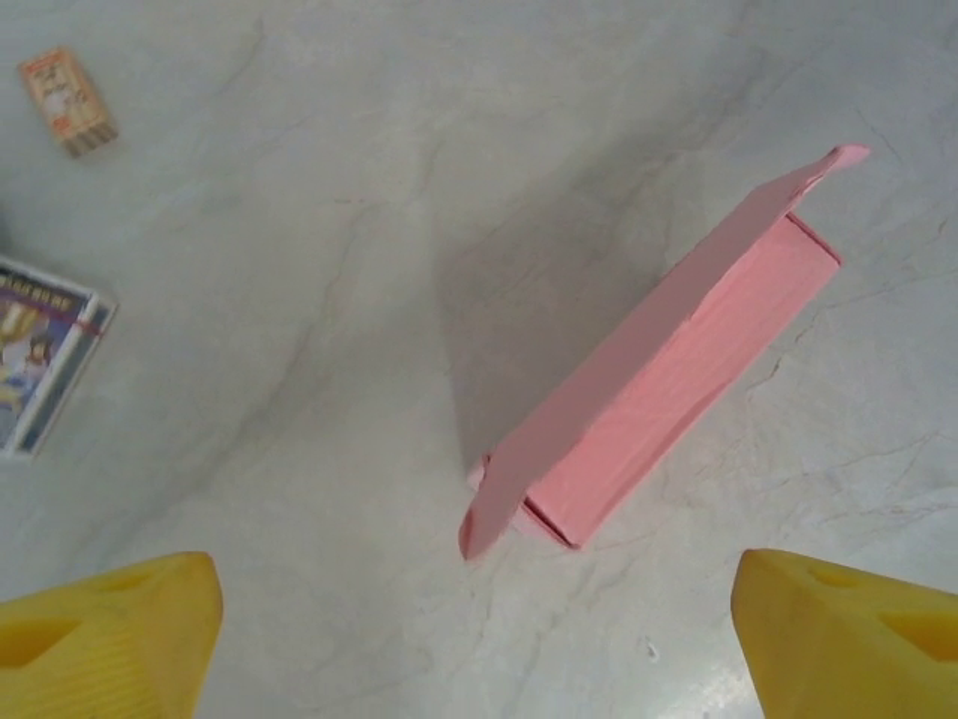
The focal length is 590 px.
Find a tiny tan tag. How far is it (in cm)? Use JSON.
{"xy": [68, 102], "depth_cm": 32.6}
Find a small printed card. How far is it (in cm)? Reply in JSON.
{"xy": [38, 348], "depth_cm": 28.5}
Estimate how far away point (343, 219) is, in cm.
32.9
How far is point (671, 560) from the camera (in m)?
0.29
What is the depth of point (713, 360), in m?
0.21
